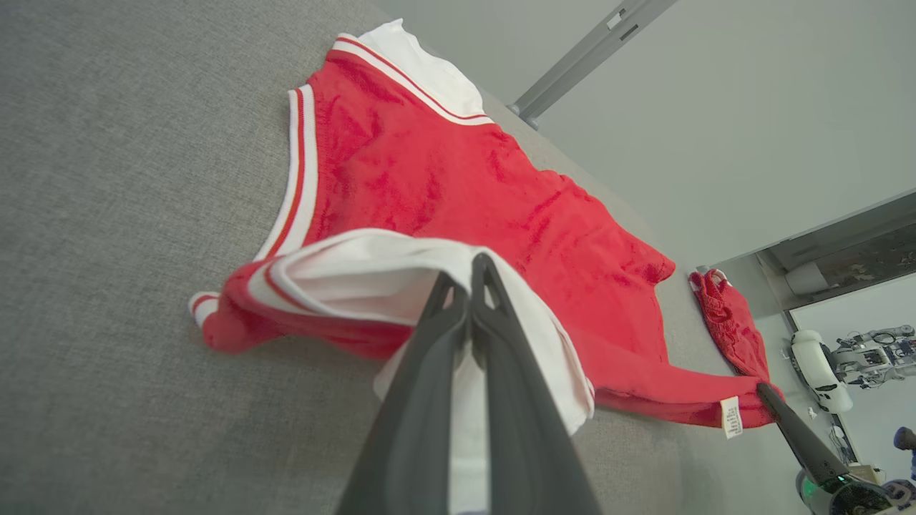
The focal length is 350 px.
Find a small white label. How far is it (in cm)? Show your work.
Position in the image: (733, 426)
Edges: (727, 398), (734, 436)
Span in pixels = sqrt((734 - 727)**2 + (436 - 398)**2) = 39 px
True span ~ 3.1 cm
Distance = focal length * true span / span in pixels = 350 * 3.1 / 39 = 27.8 cm
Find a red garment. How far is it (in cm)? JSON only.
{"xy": [408, 167], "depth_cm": 24.4}
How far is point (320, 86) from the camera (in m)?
0.216
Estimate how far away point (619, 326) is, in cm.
33.2
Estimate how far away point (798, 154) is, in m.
0.830
